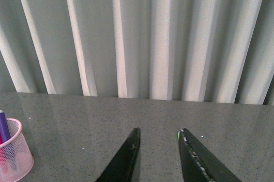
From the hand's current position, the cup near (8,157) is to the left.
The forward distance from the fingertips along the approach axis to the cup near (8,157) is 153 mm.
